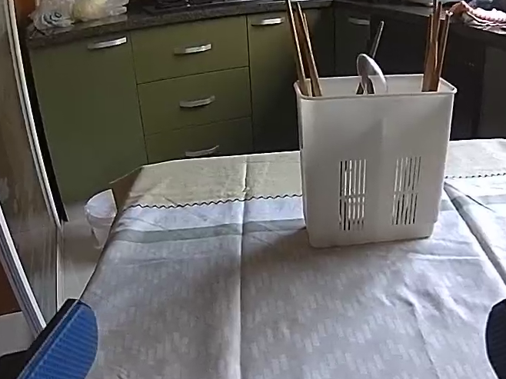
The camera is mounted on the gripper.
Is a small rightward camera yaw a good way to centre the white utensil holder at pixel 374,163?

yes

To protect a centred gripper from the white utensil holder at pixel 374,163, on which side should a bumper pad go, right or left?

right

